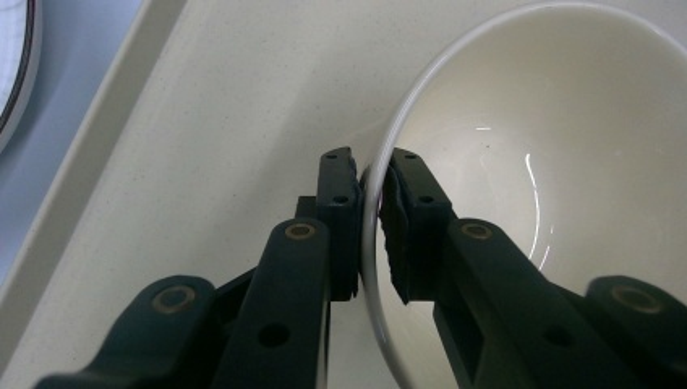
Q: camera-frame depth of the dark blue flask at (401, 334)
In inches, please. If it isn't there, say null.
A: null
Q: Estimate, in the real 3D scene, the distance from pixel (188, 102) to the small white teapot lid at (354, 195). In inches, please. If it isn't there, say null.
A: null
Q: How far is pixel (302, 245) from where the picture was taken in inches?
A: 2.8
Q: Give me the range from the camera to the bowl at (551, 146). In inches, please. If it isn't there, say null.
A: 5.2
